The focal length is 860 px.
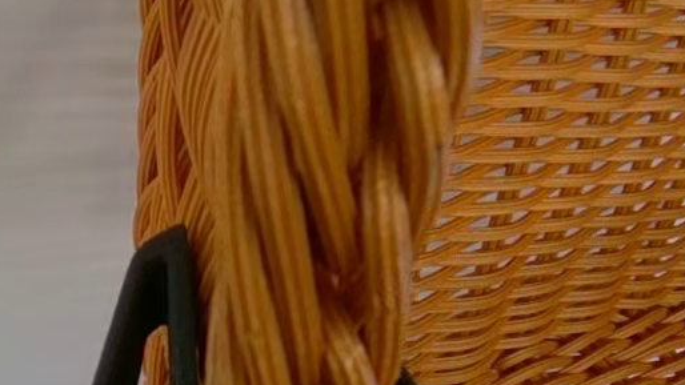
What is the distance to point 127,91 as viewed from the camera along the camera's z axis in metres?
0.191

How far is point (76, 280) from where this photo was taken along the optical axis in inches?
7.58

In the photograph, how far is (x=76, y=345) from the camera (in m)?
0.197

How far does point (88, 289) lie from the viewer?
0.641ft

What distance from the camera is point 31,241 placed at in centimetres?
18.4
